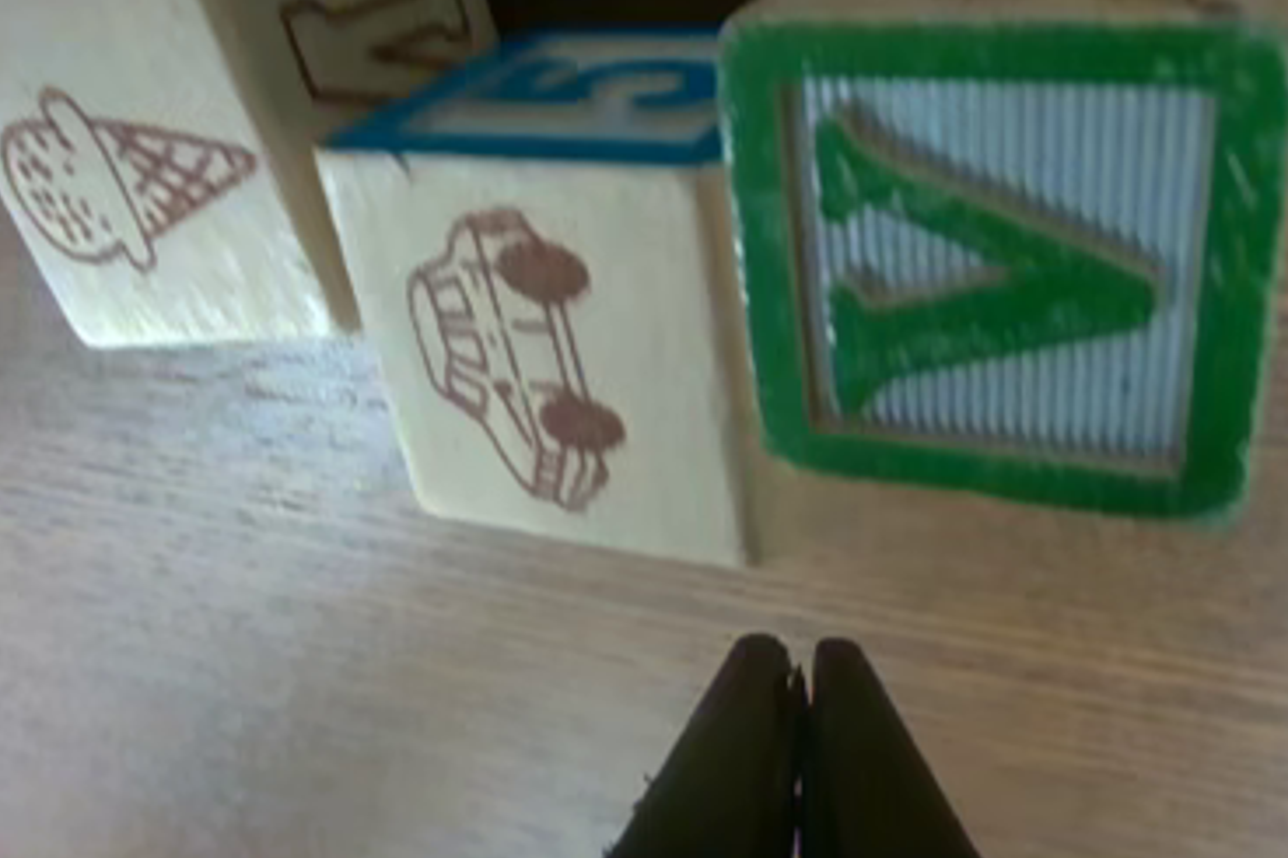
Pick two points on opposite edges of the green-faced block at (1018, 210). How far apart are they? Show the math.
True size: about 2.9 cm
Opposite edges: (736, 210), (1282, 210)
Size in pixels = 1282 - 736 = 546 px
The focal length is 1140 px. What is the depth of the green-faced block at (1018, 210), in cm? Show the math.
Depth = focal length * true size / size in pixels = 1140 * 2.9 / 546 = 6.1 cm
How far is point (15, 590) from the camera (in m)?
0.18
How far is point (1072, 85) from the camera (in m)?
0.06
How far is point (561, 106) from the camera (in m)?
0.08
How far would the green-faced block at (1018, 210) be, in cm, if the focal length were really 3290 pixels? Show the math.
Depth = focal length * true size / size in pixels = 3290 * 2.9 / 546 = 17.5 cm
